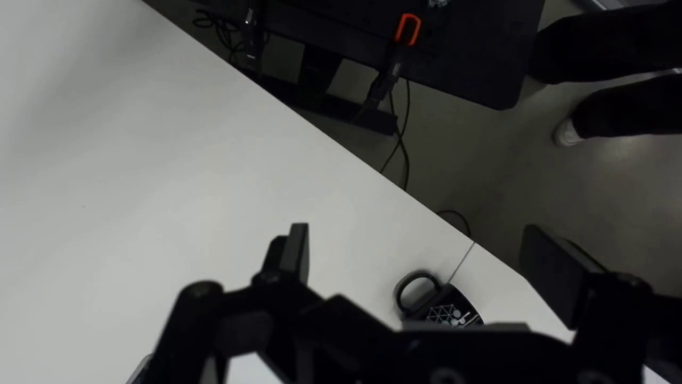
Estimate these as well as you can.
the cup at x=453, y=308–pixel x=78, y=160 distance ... 0.595 meters
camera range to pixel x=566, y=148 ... 1.492 meters
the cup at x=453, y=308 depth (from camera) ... 0.574 meters
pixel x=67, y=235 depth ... 0.580 meters
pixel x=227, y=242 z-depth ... 0.607 meters
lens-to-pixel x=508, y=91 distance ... 0.562 meters
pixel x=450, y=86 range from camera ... 0.554 meters
